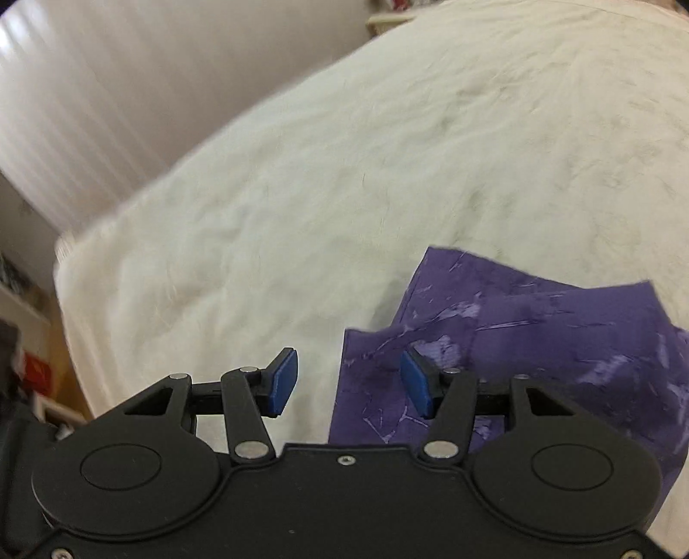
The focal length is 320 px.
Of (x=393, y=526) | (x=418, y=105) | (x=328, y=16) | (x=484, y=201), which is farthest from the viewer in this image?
(x=328, y=16)

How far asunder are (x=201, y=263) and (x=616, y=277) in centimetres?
41.6

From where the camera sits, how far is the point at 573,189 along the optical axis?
0.835 ft

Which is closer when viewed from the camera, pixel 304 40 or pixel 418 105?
pixel 418 105

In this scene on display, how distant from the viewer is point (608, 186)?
0.241m

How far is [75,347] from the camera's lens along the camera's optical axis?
0.300 metres

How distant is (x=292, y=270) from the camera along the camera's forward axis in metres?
0.297

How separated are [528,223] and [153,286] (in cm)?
40.7

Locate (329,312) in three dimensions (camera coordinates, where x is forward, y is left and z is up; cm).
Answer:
(26.2, 1.6, -2.1)

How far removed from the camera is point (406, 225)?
284mm

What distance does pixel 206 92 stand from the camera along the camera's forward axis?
3.227ft

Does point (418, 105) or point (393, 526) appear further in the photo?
point (418, 105)

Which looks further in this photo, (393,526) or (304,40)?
(304,40)

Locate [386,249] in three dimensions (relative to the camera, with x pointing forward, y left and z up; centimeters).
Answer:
(27.8, -3.3, 3.3)

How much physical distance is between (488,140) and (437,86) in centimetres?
17.0

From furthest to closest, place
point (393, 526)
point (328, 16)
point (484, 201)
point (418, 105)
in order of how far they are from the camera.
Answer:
point (328, 16) > point (418, 105) > point (484, 201) > point (393, 526)

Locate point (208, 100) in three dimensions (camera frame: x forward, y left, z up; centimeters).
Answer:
(100.9, 54.5, 72.4)

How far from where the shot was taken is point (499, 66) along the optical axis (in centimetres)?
42.3

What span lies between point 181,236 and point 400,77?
1.406 ft

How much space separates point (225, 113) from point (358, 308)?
1.211 meters

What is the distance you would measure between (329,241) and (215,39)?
1160mm

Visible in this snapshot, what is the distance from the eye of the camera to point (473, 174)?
0.299m

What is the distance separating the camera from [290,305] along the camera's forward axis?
277mm
